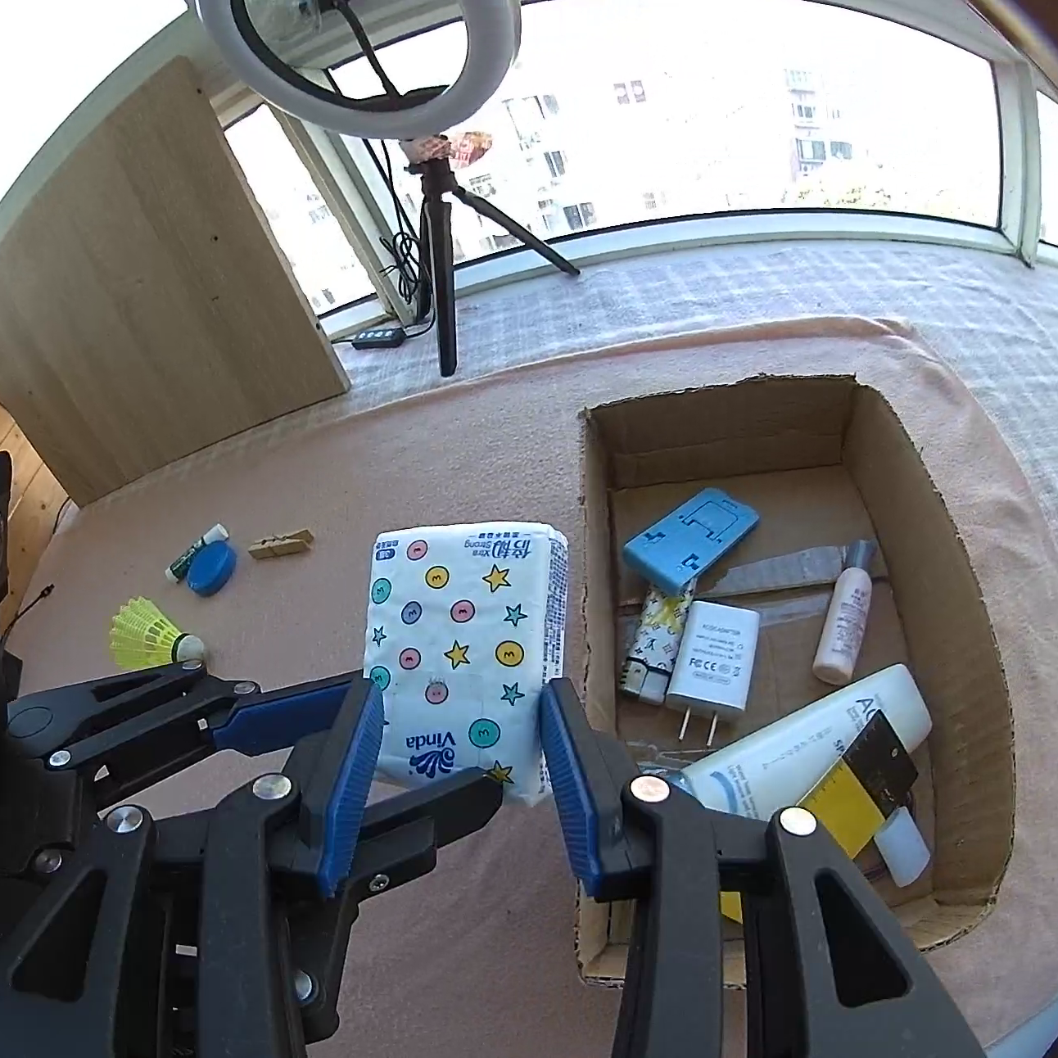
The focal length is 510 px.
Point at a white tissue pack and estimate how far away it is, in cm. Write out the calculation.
Location: (467, 605)
Edges: (364, 652), (562, 665)
Span in the image = sqrt((562 - 364)**2 + (665 - 652)**2) = 198 px
True span ~ 5.4 cm
Depth = focal length * true span / span in the image = 510 * 5.4 / 198 = 13.9 cm
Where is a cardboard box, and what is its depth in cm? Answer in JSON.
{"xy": [822, 457], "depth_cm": 23.4}
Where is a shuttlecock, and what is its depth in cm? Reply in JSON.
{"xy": [144, 638], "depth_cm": 32.9}
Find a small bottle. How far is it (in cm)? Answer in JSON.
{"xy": [849, 608], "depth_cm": 18.0}
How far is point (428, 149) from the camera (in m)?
0.302
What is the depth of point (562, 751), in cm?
9.3
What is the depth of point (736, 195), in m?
0.392
